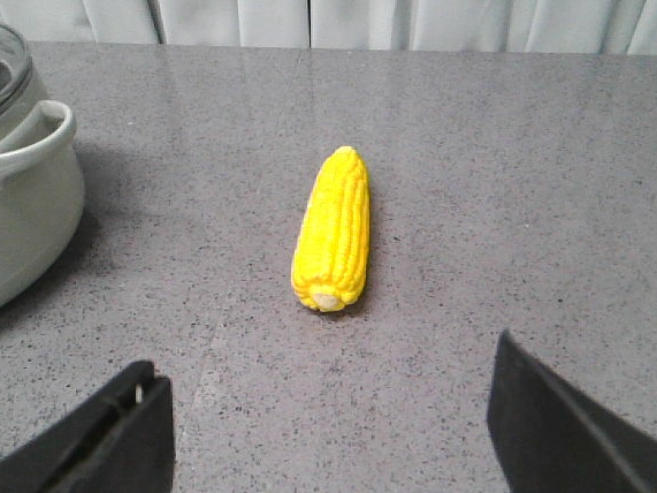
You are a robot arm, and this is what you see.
Query: Is the yellow corn within a radius of 10 centimetres around the gripper fingertips? Yes or no?
Result: No
Query: Is the pot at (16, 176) within a radius of 70 centimetres around the gripper fingertips? Yes or no?
Result: Yes
